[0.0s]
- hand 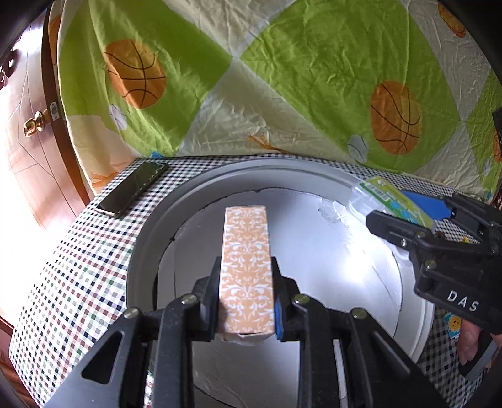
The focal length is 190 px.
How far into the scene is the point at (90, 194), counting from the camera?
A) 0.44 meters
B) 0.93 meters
A

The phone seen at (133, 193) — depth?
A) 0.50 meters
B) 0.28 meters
B

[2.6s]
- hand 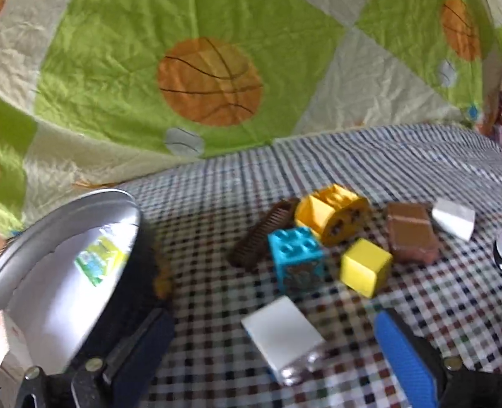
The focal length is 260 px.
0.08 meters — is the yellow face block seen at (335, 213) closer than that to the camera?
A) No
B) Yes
A

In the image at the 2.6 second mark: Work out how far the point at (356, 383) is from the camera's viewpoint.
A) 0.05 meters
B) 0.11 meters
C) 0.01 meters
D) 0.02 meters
B

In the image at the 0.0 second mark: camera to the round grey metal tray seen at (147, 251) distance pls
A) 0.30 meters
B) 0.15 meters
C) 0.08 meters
B

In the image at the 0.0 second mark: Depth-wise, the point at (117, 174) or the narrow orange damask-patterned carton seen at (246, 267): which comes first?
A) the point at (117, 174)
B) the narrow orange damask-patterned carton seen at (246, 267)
B

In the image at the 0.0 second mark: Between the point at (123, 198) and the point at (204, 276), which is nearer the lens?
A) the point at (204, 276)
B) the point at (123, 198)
A

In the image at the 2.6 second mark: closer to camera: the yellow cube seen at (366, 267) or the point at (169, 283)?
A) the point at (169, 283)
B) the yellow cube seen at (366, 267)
B

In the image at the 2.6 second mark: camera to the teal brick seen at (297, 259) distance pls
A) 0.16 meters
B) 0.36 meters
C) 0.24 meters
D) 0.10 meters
A

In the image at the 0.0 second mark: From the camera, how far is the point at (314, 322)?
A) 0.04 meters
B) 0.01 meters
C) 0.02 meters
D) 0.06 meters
D

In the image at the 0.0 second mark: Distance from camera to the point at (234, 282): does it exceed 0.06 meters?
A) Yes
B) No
A

